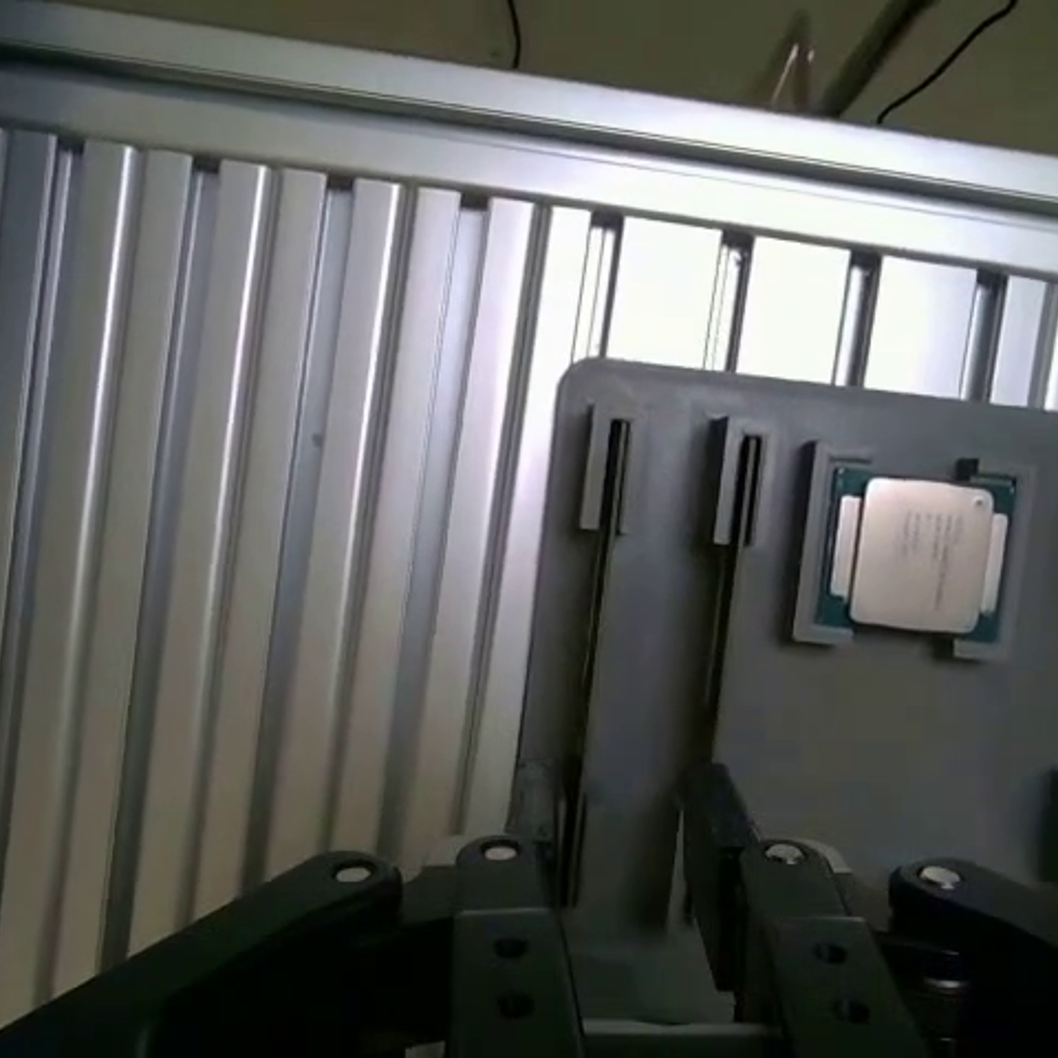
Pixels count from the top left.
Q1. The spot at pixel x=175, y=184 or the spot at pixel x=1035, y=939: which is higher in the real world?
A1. It's the spot at pixel x=1035, y=939.

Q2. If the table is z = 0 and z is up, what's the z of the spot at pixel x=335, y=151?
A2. It's 0.0 centimeters up.

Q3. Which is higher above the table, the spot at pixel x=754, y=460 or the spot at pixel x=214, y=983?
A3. The spot at pixel x=214, y=983 is higher.

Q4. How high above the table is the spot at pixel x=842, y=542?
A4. Its height is 2.1 centimeters.

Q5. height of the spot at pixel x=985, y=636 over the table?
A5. It's 1.9 centimeters up.

